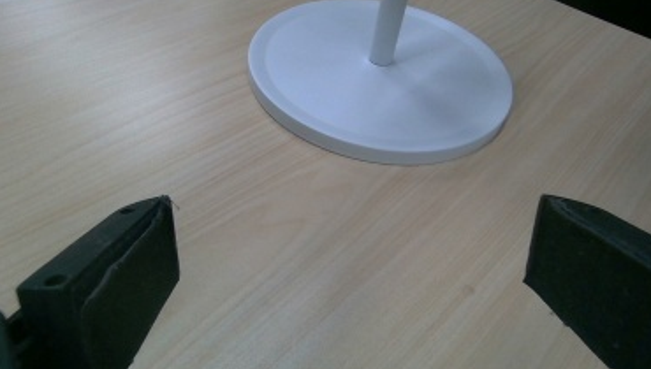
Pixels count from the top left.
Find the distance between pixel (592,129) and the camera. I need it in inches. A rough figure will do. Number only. 12
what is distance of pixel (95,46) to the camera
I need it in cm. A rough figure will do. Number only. 30
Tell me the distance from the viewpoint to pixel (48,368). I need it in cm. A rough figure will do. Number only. 6
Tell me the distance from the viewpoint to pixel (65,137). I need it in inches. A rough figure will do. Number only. 9
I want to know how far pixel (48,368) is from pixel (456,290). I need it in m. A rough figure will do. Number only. 0.18
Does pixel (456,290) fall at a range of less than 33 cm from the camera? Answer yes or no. yes
